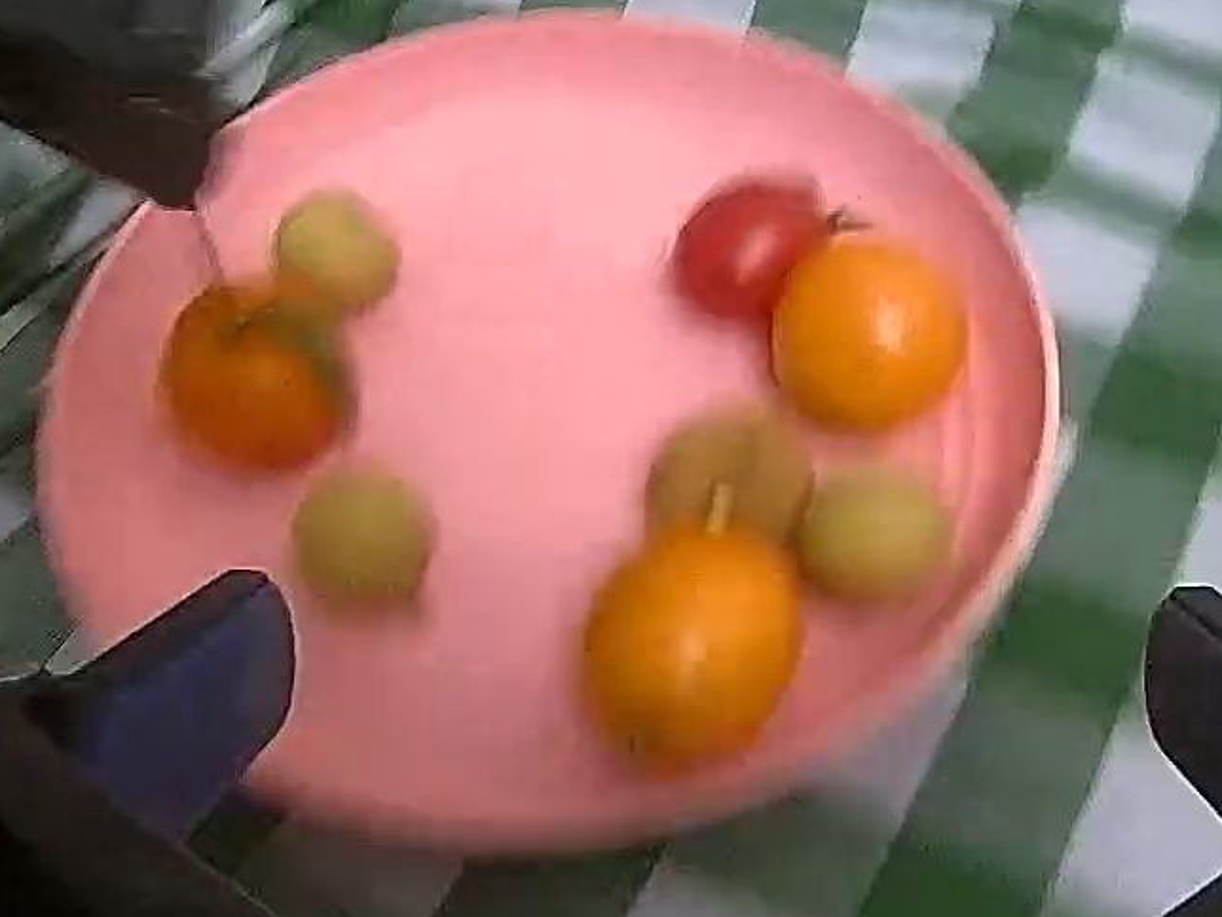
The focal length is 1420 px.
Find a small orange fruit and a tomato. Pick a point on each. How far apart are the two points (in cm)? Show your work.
Small orange fruit: pixel (689, 648), depth ≈ 22.0 cm
Tomato: pixel (740, 245), depth ≈ 28.8 cm
Difference in the image plane ≈ 6.5 cm
Depth difference = 28.8 - 22.0 = 6.8 cm
Straight-line distance = √(difference in the image plane² + depth difference²) = √(6.5² + 6.8²) = 9.4 cm
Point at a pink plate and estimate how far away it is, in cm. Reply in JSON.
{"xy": [530, 160], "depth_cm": 32.4}
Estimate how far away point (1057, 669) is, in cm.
24.4
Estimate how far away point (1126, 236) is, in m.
0.318
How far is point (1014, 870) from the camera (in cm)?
22.0
